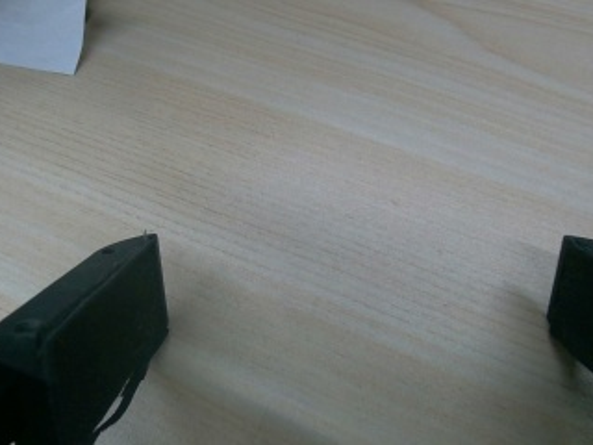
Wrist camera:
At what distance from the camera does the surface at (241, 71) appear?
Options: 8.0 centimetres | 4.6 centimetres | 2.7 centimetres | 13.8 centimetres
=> 13.8 centimetres
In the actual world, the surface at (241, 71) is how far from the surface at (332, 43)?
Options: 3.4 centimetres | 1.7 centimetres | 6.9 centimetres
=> 3.4 centimetres
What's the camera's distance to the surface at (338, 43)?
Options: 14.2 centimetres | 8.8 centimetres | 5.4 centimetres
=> 14.2 centimetres
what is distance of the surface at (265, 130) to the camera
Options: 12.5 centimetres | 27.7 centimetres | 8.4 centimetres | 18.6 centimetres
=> 12.5 centimetres
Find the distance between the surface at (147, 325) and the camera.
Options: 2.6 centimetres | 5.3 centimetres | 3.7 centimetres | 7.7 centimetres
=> 7.7 centimetres
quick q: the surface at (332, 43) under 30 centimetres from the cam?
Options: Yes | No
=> Yes
